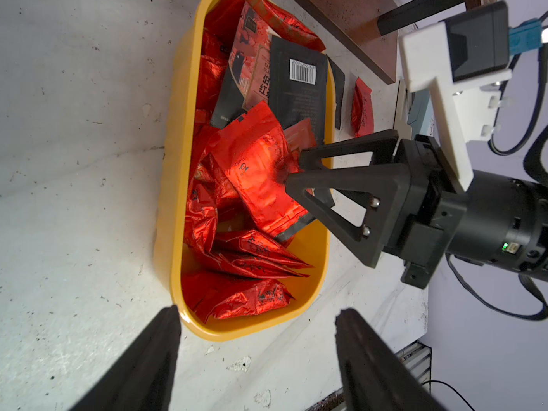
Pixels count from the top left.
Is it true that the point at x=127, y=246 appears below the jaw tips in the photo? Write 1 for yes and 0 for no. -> 0
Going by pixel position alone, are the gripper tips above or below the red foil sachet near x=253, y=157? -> below
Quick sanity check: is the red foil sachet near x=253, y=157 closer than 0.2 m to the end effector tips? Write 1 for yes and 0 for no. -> 1
